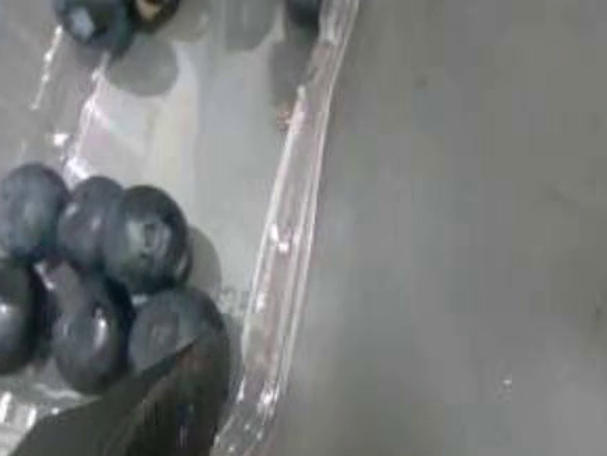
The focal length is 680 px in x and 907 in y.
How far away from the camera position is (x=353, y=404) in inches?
6.02

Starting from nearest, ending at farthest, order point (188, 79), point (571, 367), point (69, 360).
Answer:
point (571, 367), point (69, 360), point (188, 79)

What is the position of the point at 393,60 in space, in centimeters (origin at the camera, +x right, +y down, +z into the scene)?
(2.4, -3.2, 17.8)

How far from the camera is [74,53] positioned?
21.8 centimetres

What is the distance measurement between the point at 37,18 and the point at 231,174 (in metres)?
0.080

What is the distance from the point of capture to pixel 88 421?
9.8cm

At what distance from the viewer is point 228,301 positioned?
0.570 feet

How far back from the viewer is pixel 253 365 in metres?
0.165

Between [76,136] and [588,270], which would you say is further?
[76,136]

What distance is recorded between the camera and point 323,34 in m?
0.190

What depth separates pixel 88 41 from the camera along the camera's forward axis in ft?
0.675

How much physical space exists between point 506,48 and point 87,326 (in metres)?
0.110

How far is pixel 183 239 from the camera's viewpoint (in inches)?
6.56

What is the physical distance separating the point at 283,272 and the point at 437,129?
4.6 cm

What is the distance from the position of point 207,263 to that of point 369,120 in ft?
0.160

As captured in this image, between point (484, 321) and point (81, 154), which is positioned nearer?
point (484, 321)

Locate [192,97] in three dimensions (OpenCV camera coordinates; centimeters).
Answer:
(-2.9, -2.6, 19.8)

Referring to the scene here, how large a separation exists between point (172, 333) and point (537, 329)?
8.0cm

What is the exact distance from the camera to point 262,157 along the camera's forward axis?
184mm

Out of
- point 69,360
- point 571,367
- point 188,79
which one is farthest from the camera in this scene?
point 188,79

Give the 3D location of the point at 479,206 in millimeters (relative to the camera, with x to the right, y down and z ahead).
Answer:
(41, -4, 156)

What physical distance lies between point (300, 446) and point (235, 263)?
0.132ft
